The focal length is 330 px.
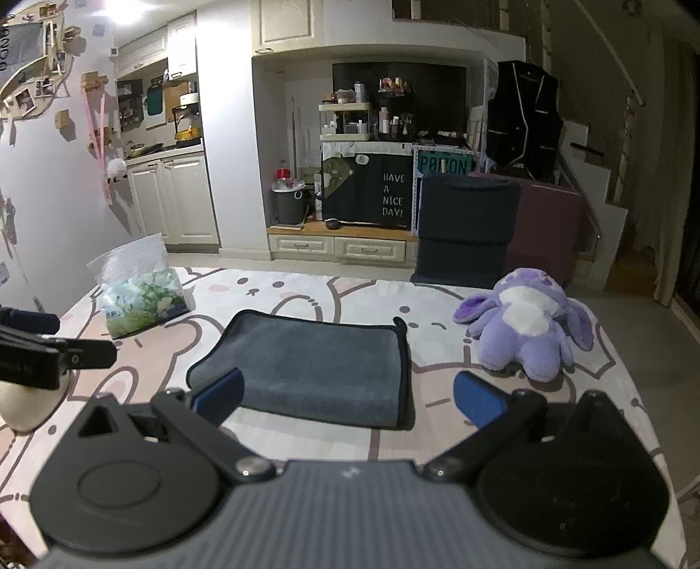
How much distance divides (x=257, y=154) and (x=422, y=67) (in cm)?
132.2

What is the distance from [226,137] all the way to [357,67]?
1056 millimetres

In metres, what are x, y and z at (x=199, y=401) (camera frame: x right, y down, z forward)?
(-0.050, 0.035, 0.096)

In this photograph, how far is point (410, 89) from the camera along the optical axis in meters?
1.75

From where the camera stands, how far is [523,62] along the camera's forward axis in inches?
51.23

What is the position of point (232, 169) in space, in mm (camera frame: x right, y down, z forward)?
(-837, -909, 2080)

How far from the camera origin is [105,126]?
2.678ft

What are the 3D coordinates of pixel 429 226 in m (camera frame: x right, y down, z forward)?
(0.302, -0.268, 1.189)

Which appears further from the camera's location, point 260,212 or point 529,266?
point 260,212

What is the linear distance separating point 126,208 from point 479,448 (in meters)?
1.43

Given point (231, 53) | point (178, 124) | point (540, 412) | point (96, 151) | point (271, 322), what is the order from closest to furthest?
point (540, 412), point (271, 322), point (96, 151), point (231, 53), point (178, 124)

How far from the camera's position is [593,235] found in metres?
1.81

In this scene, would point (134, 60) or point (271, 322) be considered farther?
point (134, 60)

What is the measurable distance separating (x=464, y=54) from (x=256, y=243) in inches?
78.43

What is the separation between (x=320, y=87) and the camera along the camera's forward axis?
2.06 meters

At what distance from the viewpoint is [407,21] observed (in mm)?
1329

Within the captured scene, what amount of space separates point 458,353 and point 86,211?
1.24 m

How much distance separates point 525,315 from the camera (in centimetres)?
44.6

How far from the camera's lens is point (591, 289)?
6.635 ft

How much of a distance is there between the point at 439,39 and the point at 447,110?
2.156ft

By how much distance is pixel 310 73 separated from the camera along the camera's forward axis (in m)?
2.01

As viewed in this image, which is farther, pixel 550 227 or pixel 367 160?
pixel 367 160

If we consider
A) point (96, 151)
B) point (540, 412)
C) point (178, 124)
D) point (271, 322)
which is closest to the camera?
point (540, 412)
